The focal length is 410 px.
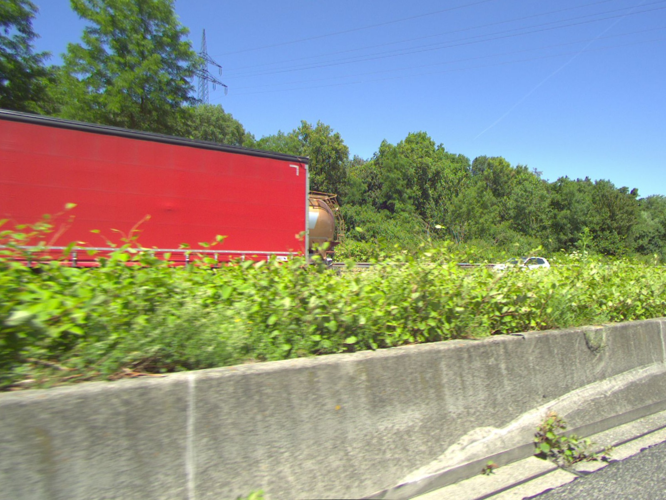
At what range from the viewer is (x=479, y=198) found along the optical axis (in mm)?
45698

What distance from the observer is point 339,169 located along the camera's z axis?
12.5 metres

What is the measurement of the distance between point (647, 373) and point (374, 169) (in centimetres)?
6383

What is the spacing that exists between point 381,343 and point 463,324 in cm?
84

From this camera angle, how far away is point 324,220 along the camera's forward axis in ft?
40.4

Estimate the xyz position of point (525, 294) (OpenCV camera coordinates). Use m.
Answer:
(1.86, 0.41, 3.89)

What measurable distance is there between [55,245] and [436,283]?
8904 millimetres

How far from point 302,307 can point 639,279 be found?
454 cm

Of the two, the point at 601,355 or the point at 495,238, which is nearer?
the point at 601,355

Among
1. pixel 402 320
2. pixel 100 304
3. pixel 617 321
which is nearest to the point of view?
pixel 100 304

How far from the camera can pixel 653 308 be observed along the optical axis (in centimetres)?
477

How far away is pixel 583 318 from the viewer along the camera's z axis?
4064 mm

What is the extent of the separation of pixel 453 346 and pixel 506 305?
2.67ft

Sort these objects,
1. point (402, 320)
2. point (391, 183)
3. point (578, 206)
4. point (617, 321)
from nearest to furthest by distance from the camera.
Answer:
point (402, 320), point (617, 321), point (578, 206), point (391, 183)

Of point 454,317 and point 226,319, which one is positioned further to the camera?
point 454,317

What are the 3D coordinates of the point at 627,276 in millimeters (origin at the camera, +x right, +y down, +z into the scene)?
(3855, 326, 5212)

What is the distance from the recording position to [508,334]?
135 inches

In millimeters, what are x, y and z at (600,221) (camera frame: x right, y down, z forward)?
(31319, -3167, 46863)

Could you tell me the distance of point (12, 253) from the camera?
100 inches

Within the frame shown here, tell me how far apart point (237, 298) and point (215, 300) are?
0.72 ft

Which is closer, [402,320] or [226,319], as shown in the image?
[226,319]

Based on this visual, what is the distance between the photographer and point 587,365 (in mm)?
3726

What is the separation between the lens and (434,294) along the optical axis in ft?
10.4
